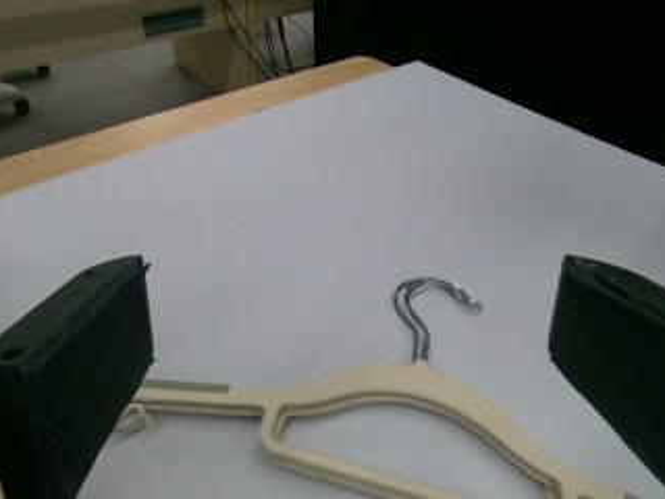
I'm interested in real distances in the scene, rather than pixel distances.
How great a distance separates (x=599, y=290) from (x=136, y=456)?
22.7 cm

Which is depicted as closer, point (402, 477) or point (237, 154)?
point (402, 477)

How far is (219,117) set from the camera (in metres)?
0.53

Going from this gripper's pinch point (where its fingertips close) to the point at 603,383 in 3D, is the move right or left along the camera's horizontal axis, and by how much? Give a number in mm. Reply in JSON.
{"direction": "right", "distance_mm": 46}

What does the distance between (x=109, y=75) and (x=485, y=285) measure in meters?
2.03

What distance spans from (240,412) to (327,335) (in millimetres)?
74

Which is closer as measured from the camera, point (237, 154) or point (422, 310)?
point (422, 310)

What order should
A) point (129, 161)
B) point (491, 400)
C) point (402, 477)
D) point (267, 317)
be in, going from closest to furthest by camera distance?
point (402, 477), point (491, 400), point (267, 317), point (129, 161)

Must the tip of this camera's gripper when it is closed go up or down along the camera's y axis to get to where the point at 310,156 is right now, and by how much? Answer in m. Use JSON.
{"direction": "up", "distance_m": 0.098}

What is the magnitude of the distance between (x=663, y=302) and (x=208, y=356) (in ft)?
0.79

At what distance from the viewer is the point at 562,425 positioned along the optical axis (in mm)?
263

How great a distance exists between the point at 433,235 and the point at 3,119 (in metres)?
1.80

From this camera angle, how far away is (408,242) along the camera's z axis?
0.36 m

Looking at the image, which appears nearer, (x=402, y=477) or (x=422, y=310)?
(x=402, y=477)

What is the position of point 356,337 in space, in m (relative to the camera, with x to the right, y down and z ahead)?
(0.015, 0.057, 0.293)

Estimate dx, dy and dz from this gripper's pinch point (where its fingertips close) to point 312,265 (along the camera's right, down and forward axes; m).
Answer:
(-0.017, 0.004, 0.223)

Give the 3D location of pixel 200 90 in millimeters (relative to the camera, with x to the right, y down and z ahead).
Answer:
(-551, -663, 1845)

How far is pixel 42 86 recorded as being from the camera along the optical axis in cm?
176.2

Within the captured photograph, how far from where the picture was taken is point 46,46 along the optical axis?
1203 mm

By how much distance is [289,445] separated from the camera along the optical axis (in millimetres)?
229

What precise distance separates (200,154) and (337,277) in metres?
0.20

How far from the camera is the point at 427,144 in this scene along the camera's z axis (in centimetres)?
48.0

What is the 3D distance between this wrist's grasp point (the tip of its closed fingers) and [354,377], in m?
0.17

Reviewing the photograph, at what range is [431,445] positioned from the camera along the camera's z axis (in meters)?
0.25

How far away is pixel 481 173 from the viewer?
449 millimetres

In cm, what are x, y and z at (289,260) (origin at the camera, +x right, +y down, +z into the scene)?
(-3.2, 0.9, 33.7)

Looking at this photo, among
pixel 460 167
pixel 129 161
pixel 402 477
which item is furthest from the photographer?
pixel 460 167
